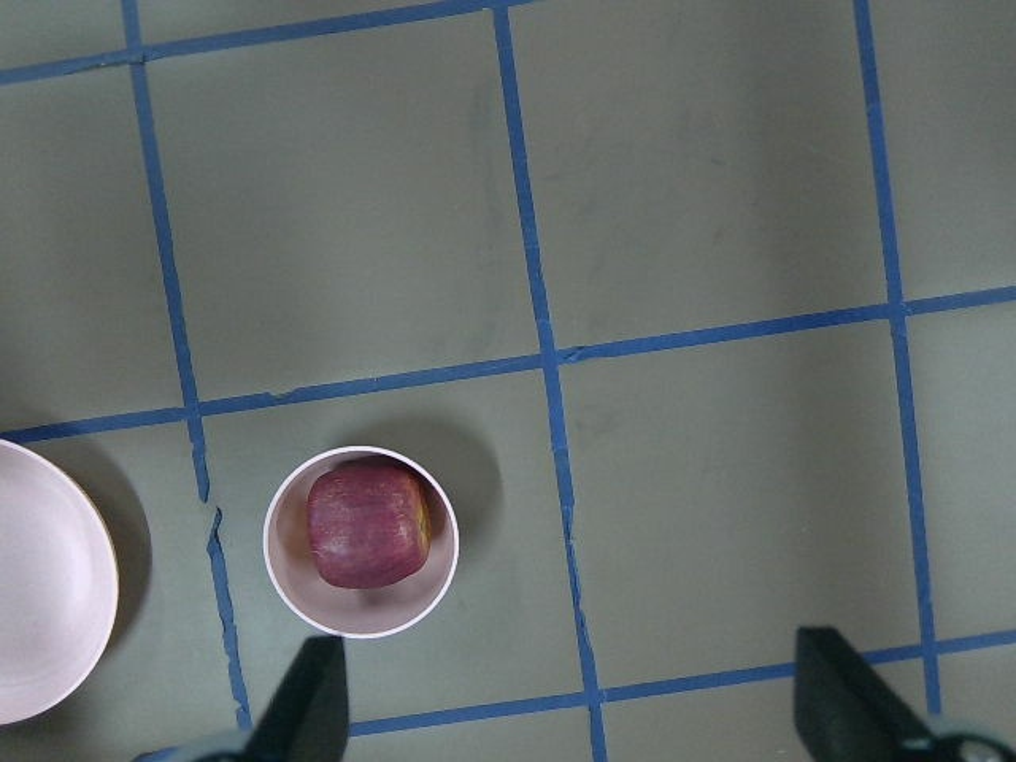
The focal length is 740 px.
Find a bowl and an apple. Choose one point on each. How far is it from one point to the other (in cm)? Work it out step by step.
Bowl: at (378, 611), depth ≈ 48.7 cm
Apple: at (369, 523), depth ≈ 45.8 cm
Offset in the image plane ≈ 6.4 cm
Depth offset = 48.7 - 45.8 = 2.9 cm
Distance = √(offset in the image plane² + depth offset²) = √(6.4² + 2.9²) = 7.0 cm
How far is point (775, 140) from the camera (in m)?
0.49
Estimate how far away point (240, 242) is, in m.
0.49
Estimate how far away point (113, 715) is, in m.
0.52
